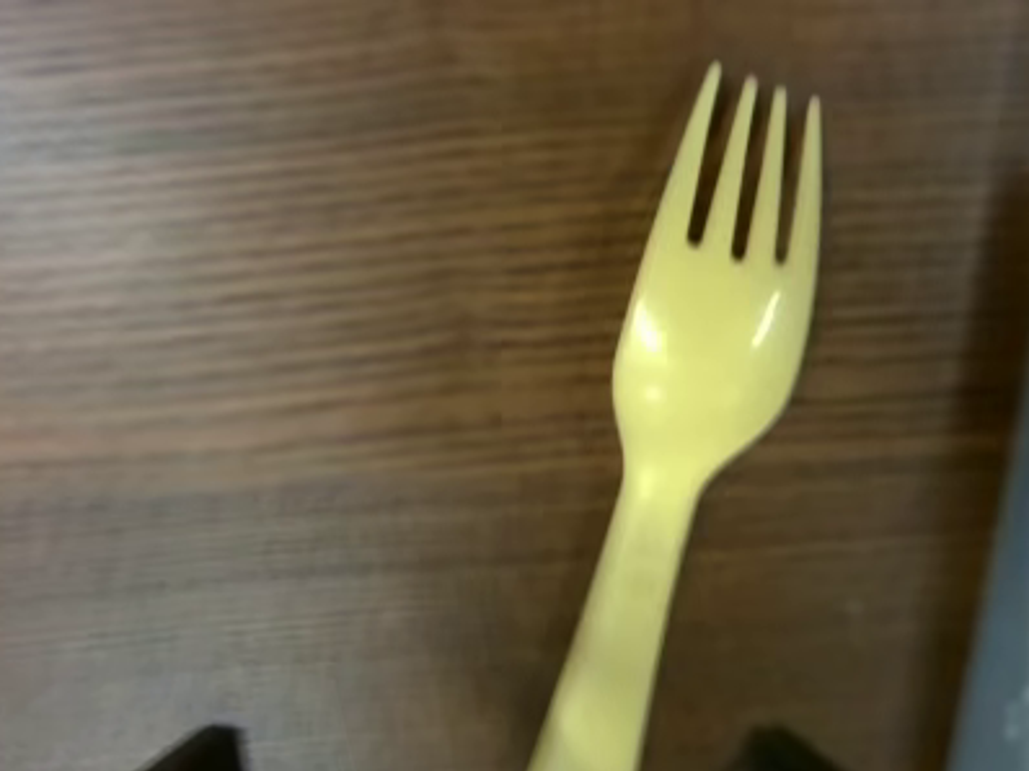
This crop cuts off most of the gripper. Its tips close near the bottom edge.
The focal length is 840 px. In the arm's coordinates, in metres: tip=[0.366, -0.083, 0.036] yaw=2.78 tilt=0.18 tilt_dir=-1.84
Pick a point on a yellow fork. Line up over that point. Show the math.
Yellow fork: at (670, 518)
Where the gripper would land: (501, 598)
Error right in the image ≈ 0.025 m
Error up in the image ≈ 0.016 m
Image right, in the arm's axes = (cos(yaw), sin(yaw)) = (cos(2.78), sin(2.78)) = (-0.935, 0.354)
Image up, in the arm's axes = (-sin(yaw), cos(yaw)) = (-0.354, -0.935)
Move = error right × image right + error up × image up = 0.025 × (-0.935, 0.354) + 0.016 × (-0.354, -0.935) = (-0.029, -0.006) m
New position = tip + move = (0.366, -0.083) + (-0.029, -0.006) = (0.337, -0.089) m
Distance to move = √((-0.029)² + (-0.006)²) = 0.030 m
Lined up before the move (within 0.02 m)? 0.030 ≥ 0.02, so no
